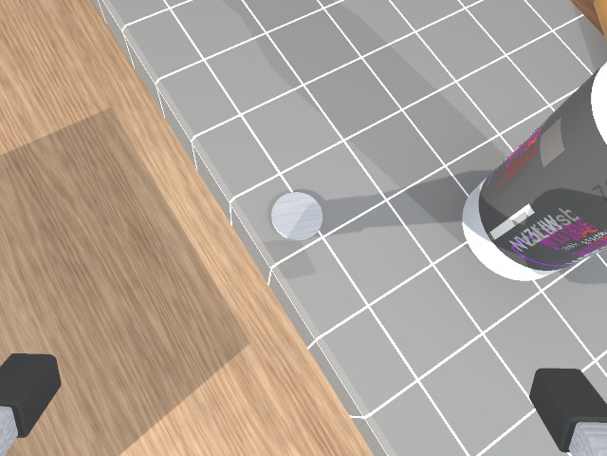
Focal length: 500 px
the point at (439, 147) L-R distance from jaws - Right by 0.058 m.
lateral correction for the point at (511, 164) - Right.
approach-axis distance from the gripper tips to the coin seen at (297, 217) - 0.083 m.
depth at the point at (404, 100) - 0.215 m.
pre-approach TCP alignment for the point at (404, 100) - Right by 0.044 m and up by 0.043 m.
the coin seen at (297, 217) height off gripper centerline, wrist view - Up by 0.007 m.
